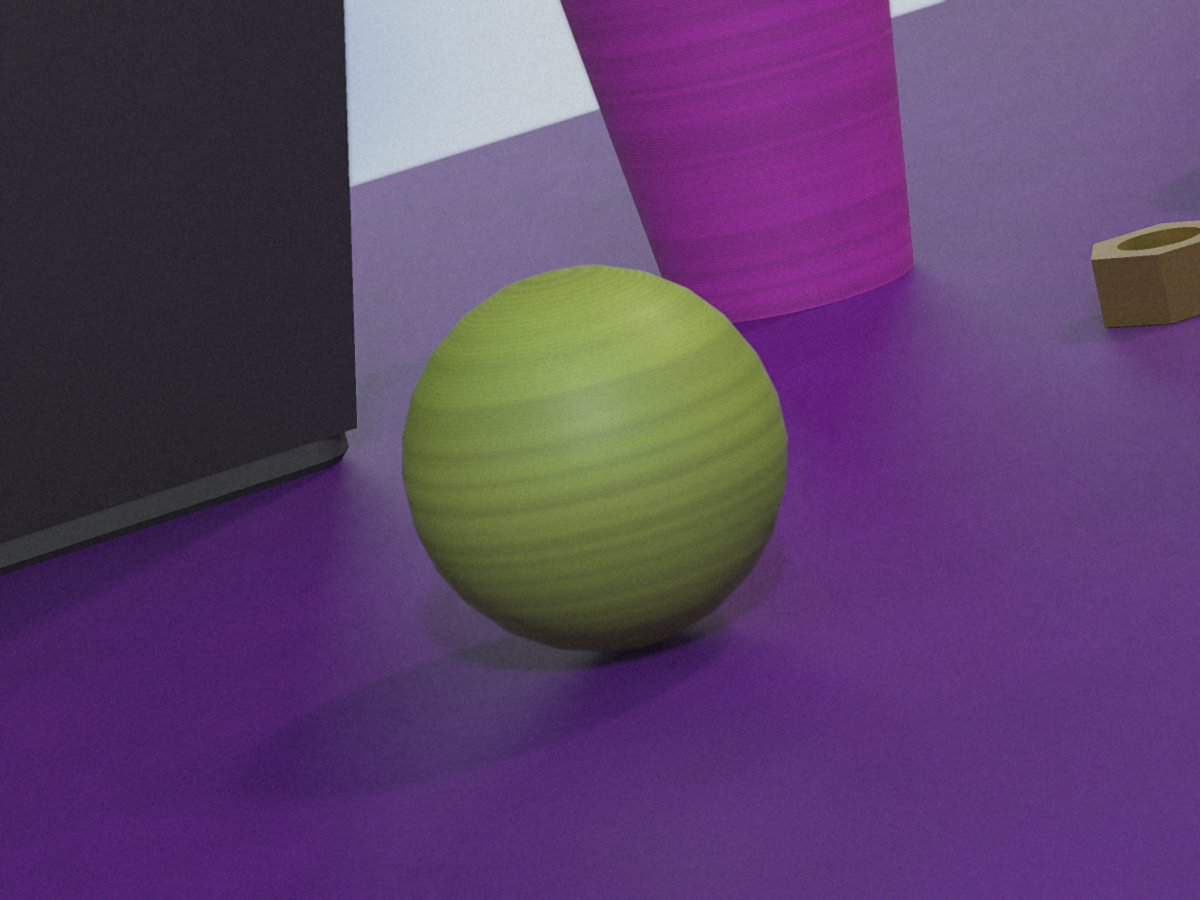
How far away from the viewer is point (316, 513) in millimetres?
614

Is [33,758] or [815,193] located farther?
[815,193]

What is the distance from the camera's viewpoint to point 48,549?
628 millimetres

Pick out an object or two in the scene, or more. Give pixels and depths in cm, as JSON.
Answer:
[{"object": "ball", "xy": [594, 458], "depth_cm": 44.4}]

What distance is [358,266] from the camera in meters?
0.911

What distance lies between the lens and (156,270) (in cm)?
59.9

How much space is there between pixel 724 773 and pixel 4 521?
0.249 m

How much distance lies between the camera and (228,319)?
615 millimetres

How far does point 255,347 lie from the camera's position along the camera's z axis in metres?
0.623

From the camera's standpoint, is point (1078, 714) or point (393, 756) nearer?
point (1078, 714)

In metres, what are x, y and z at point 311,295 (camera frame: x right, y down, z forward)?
(-0.056, -0.030, 0.622)

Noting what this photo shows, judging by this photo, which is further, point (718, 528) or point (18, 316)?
point (18, 316)

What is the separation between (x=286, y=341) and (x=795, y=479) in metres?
0.124

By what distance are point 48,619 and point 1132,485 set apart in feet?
0.664

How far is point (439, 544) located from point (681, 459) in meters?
0.039

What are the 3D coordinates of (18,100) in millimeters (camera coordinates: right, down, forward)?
(-101, -61, 559)

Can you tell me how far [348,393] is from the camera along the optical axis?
0.643 meters

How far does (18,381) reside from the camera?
59.9 cm
